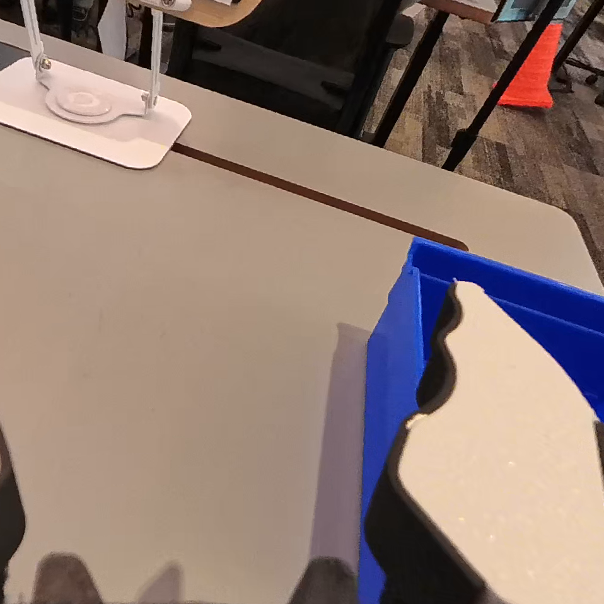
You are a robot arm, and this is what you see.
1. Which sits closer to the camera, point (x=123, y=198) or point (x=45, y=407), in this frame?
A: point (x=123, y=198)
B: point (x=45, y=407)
B
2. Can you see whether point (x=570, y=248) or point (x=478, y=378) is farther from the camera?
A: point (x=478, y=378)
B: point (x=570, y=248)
B
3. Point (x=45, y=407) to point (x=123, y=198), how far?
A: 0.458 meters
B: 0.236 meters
B
